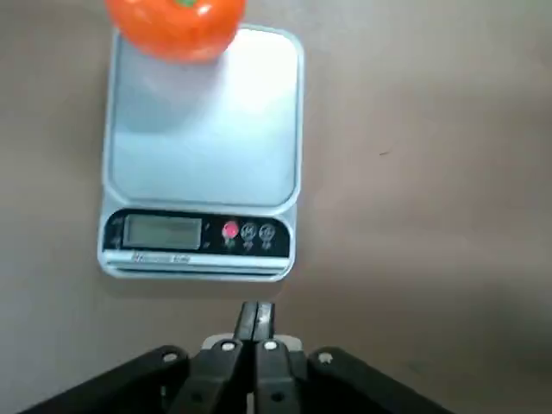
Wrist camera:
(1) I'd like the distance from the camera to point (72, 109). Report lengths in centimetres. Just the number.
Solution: 26.3
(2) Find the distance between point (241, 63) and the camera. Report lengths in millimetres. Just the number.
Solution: 256
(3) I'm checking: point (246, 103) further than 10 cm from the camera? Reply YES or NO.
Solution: YES
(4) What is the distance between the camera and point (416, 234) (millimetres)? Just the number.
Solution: 317
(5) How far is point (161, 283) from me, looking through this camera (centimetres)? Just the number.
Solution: 26.8
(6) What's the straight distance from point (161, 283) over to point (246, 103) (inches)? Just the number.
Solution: 6.2
